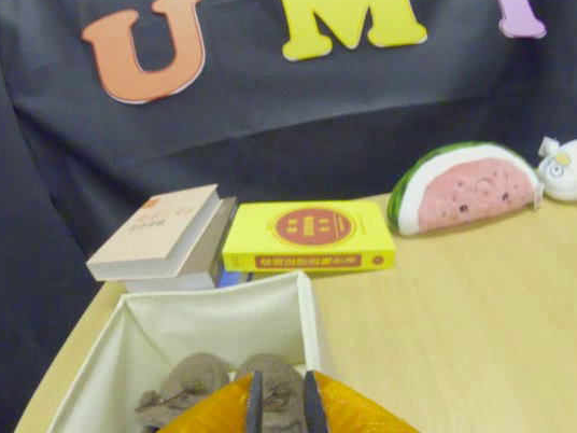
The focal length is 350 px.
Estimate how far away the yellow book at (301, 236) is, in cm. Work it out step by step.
Real size ≈ 25.8 cm
Edges: (226, 238), (389, 235)
Size in the image = √((389 - 226)² + (238 - 235)²) = 163 px
Depth = focal length · real size / size in the image = 350 · 25.8 / 163 = 55.4 cm
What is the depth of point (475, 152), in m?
0.54
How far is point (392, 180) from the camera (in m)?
0.86
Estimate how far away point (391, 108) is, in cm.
76.9
